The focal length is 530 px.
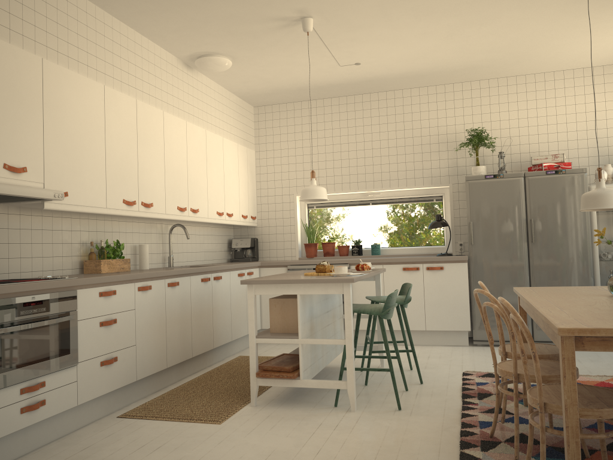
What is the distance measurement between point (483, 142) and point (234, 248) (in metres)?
3.15

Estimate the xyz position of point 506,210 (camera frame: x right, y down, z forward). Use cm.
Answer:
(203, -16, 539)

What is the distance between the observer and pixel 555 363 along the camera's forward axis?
278 centimetres

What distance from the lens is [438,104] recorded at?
6.12 m

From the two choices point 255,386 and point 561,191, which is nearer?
point 255,386

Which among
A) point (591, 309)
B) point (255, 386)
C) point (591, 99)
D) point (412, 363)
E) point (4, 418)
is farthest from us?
point (591, 99)

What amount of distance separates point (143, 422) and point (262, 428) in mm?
792

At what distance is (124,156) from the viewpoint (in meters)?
4.13

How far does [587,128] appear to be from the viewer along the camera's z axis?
18.6ft

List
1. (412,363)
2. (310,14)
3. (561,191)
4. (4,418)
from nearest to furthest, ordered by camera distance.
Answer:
1. (4,418)
2. (310,14)
3. (412,363)
4. (561,191)

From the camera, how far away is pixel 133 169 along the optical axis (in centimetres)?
423

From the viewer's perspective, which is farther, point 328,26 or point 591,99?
point 591,99

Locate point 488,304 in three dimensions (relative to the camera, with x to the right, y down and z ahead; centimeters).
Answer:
(92, 40, 270)

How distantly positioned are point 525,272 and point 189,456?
3.86 m

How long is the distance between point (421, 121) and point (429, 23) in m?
1.84

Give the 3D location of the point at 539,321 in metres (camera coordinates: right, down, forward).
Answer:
(1.10, 0.45, 2.49)

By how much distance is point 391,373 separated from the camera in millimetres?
3470

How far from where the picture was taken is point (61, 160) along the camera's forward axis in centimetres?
347

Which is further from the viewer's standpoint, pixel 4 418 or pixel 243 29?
pixel 243 29

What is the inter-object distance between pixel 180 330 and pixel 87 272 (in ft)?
2.88

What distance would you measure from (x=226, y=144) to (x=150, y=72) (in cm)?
152

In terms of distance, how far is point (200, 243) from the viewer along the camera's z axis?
595 centimetres

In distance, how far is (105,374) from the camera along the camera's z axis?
11.3ft
